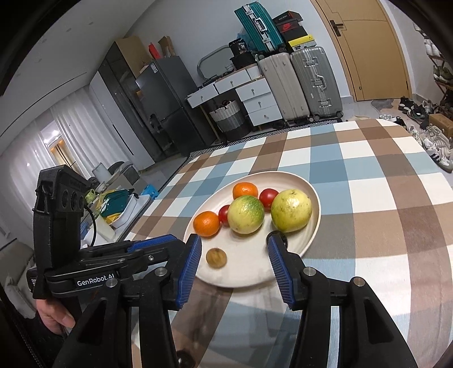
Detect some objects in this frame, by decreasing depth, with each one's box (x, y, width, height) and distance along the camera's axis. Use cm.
- dark gray refrigerator: [136, 56, 79, 99], 172.1 cm
- silver suitcase: [259, 53, 51, 68], 128.0 cm
- silver suitcase: [290, 46, 53, 75], 112.4 cm
- red cherry tomato: [218, 205, 12, 20], 25.2 cm
- red cherry tomato: [259, 189, 20, 21], 23.6 cm
- yellow green round fruit: [227, 195, 37, 39], 20.9 cm
- small brown round fruit: [206, 248, 21, 21], 19.8 cm
- white oval plate: [184, 171, 137, 117], 19.8 cm
- yellow green round fruit: [271, 189, 41, 43], 17.9 cm

